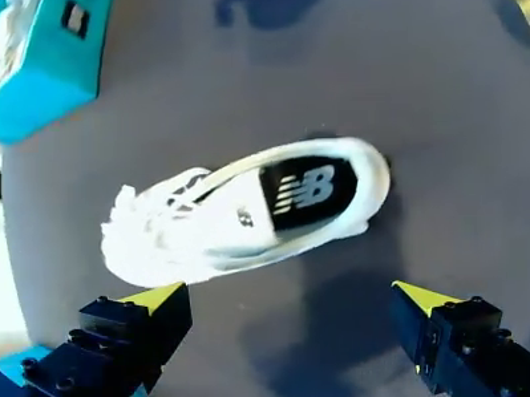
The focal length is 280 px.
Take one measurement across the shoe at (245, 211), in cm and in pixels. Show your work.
Real span ~ 7.4 cm
Opposite edges: (233, 163), (260, 266)
Span in pixels = sqrt((260 - 233)**2 + (266 - 163)**2) = 106 px
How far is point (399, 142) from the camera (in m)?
0.272
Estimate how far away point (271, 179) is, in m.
0.239
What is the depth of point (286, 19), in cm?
29.3
